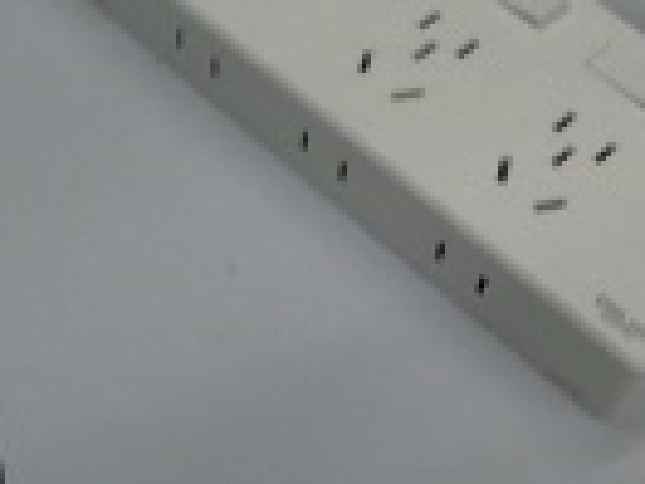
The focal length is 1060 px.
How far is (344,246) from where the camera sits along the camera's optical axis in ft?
0.852

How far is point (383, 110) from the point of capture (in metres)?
0.254

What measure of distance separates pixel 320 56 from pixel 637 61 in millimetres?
81

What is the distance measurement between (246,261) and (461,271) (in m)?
0.051

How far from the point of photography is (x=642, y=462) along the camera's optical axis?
0.758ft

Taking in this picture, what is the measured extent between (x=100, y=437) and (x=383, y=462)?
0.060 meters

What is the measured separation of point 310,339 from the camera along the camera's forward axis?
24.4cm

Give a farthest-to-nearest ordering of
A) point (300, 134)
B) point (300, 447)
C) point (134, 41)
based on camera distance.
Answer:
point (134, 41) → point (300, 134) → point (300, 447)

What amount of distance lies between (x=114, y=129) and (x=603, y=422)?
0.458 ft

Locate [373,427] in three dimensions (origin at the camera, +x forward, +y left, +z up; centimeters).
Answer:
(23.2, -1.2, -4.1)

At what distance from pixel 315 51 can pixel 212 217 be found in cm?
4.7

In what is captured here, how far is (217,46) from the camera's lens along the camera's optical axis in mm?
268

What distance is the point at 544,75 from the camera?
0.868 feet

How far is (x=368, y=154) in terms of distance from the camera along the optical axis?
24.8 centimetres

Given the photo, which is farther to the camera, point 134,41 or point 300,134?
point 134,41

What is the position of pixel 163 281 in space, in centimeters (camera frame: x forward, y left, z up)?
(25.0, 3.6, -1.0)

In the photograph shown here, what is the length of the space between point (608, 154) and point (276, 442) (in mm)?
104

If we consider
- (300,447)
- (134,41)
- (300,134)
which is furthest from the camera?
(134,41)

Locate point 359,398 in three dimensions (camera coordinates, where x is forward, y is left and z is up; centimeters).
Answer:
(23.6, -0.9, -3.5)

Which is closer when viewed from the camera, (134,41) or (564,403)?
(564,403)

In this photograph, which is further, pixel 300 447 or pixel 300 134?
pixel 300 134

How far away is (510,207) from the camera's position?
0.788 feet

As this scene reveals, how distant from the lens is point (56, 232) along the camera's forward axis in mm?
256
